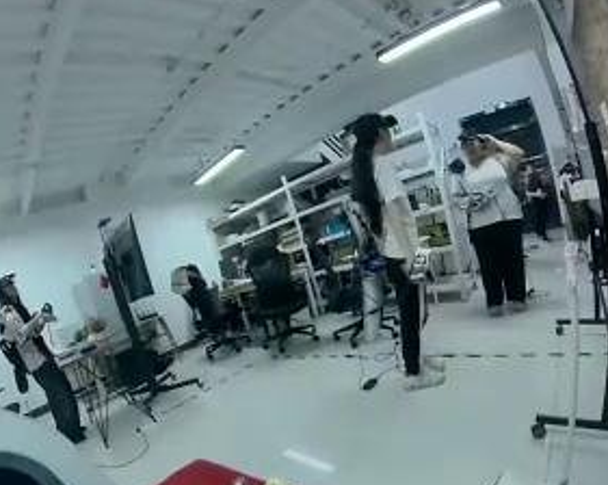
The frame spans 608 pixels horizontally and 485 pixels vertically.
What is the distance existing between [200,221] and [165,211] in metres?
0.58

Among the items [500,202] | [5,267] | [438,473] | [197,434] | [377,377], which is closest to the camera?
[438,473]

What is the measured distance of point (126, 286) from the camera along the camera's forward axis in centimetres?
268.1

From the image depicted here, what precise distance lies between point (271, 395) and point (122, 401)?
6.318ft

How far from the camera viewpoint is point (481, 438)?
3.937ft

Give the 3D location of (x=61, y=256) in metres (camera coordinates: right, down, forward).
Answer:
(-3.222, 0.004, 3.720)

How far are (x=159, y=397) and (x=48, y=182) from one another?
10.560 feet

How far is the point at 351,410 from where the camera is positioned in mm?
1737

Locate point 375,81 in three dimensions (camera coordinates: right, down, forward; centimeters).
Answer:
(90.8, -202.7, 417.5)

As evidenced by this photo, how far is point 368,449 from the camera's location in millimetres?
1328

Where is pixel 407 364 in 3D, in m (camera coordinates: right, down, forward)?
(0.659, 0.715, 1.894)

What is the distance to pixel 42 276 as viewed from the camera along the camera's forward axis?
347.0 centimetres

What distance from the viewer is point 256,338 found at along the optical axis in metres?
4.04

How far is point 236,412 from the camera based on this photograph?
2042 millimetres

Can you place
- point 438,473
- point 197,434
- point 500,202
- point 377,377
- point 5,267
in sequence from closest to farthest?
point 438,473, point 197,434, point 377,377, point 500,202, point 5,267

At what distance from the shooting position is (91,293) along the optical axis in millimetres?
3525

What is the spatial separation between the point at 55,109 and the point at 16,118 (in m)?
0.36

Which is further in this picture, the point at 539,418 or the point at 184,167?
the point at 184,167

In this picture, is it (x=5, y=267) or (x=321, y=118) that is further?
(x=321, y=118)

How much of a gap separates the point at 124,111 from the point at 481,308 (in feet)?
13.28

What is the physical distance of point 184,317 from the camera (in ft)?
14.98

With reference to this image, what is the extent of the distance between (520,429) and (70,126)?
13.859ft

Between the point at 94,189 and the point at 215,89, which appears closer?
the point at 215,89
